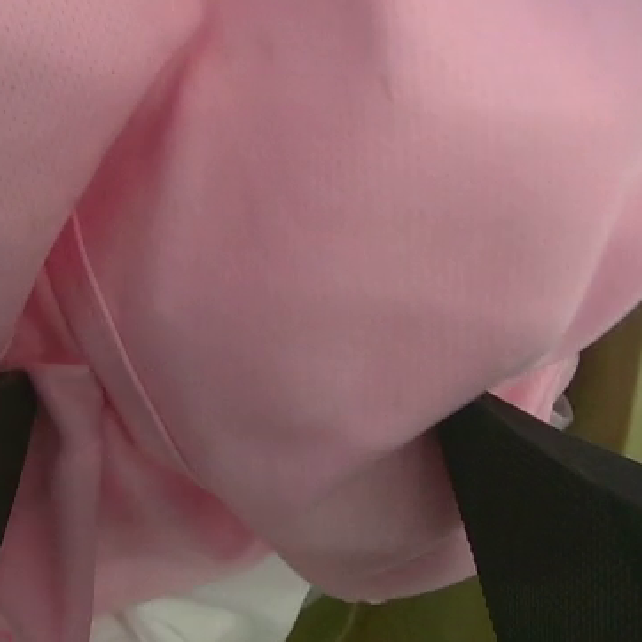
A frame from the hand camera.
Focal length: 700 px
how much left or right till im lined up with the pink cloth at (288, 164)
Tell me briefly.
Roughly 0.9 centimeters right.

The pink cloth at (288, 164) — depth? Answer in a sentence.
It's 10.7 centimeters away.

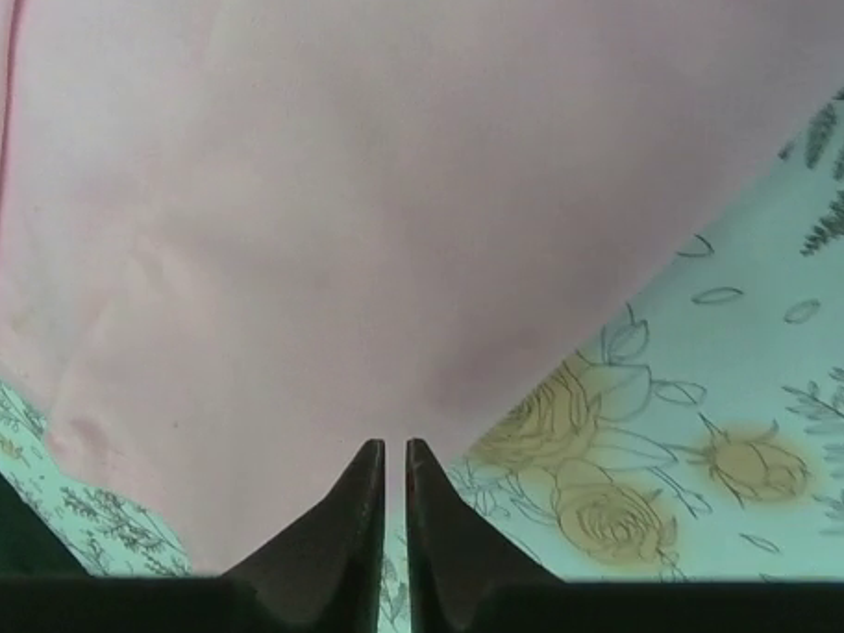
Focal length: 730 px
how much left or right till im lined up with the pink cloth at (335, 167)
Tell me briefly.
Roughly 1.3 centimeters left.

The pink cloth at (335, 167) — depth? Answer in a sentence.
It's 16.2 centimeters away.

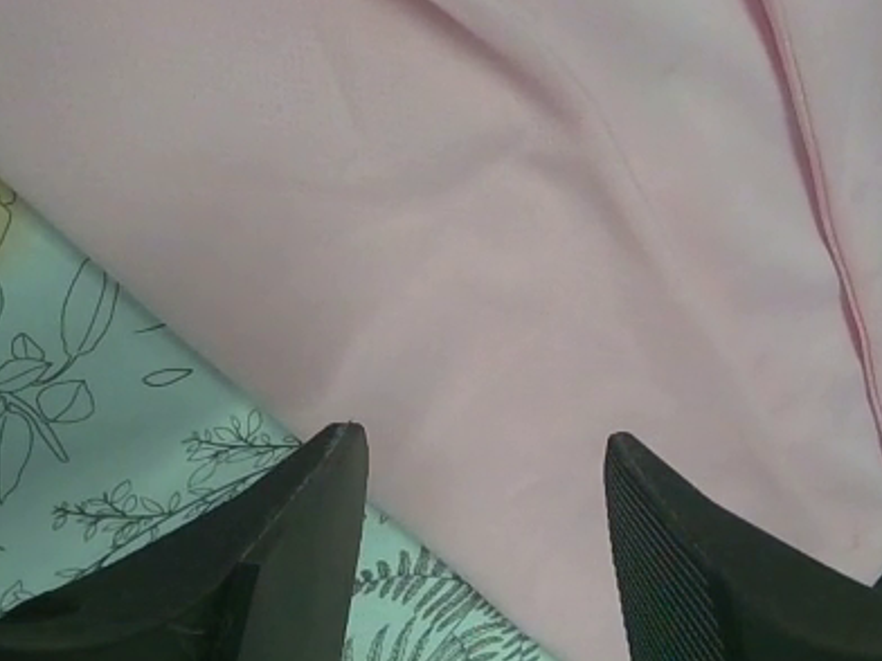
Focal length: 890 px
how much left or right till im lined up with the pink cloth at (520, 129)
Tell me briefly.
Roughly 0.8 centimeters right.

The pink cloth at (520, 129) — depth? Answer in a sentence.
It's 18.9 centimeters away.

